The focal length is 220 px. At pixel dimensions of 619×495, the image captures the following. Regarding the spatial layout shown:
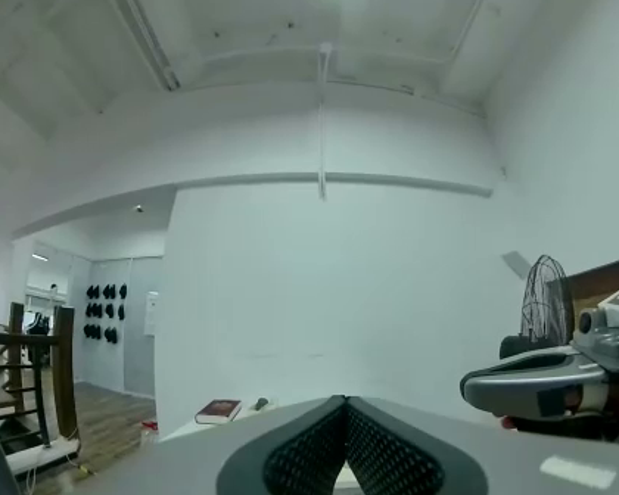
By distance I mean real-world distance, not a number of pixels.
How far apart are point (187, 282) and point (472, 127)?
2474mm

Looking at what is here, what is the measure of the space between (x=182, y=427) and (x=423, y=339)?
4.112 ft

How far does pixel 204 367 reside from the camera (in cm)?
106.6

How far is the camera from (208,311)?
3.872ft

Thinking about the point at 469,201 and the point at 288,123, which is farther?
the point at 288,123

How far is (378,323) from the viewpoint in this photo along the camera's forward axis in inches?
43.03

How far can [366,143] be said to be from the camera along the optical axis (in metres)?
1.49

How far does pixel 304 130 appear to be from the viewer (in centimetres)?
156.2

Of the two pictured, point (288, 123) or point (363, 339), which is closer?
point (363, 339)

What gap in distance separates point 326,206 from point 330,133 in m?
0.59

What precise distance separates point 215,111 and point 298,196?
1118 millimetres

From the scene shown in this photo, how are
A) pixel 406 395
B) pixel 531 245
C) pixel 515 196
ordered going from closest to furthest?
1. pixel 406 395
2. pixel 531 245
3. pixel 515 196

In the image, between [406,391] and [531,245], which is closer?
[406,391]

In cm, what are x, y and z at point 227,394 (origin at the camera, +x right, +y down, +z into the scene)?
(-46.4, 75.8, 100.4)

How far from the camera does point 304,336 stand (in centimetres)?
109.5

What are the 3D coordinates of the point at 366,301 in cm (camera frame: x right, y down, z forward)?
(30.5, 28.6, 114.3)

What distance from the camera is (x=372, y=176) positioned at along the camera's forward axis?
4.591 feet

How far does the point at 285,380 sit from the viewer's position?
1014 mm

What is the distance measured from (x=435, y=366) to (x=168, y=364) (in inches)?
60.23

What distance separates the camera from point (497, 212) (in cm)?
131.2

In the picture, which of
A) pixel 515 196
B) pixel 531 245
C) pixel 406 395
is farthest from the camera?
pixel 515 196

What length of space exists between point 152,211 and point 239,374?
334.4 cm

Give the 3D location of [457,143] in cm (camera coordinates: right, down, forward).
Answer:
(112.1, -87.4, 150.0)
